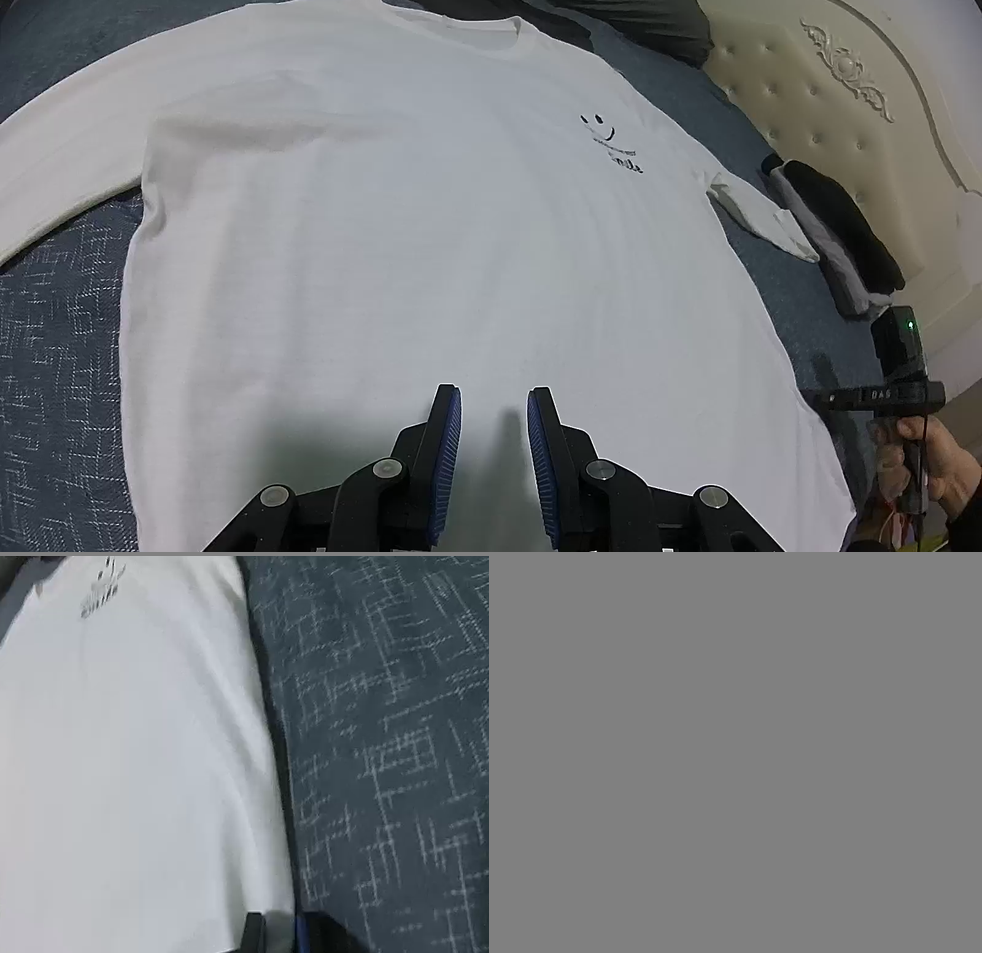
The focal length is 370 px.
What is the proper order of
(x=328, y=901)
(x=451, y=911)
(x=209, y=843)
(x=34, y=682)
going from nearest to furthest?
(x=451, y=911) < (x=328, y=901) < (x=209, y=843) < (x=34, y=682)

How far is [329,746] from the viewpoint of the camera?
124mm

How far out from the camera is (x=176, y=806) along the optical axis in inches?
6.04

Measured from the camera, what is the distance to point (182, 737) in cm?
16.4

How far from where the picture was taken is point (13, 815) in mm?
273

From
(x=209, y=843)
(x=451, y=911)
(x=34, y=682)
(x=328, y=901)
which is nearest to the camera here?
(x=451, y=911)

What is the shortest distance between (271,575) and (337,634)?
61 mm

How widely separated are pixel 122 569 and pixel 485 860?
328mm

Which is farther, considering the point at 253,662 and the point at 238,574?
the point at 238,574

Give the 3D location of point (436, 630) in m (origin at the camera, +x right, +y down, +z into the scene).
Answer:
(0.066, -0.048, 0.114)

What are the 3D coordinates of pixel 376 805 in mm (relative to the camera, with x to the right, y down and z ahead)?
(40, 15, 107)

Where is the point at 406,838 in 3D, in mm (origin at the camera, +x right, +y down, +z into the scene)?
(48, 24, 97)

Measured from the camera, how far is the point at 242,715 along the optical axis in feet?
0.49

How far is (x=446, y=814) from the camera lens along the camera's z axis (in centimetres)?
9.2

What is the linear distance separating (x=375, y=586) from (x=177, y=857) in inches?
5.54

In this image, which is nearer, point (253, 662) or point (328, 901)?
point (328, 901)

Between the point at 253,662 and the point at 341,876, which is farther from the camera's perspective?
the point at 253,662

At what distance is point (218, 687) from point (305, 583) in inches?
2.55

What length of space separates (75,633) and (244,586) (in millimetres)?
189

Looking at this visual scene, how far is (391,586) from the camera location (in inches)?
5.18

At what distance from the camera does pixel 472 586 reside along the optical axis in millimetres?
110

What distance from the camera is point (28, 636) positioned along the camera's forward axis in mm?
406

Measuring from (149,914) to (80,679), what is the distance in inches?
7.29
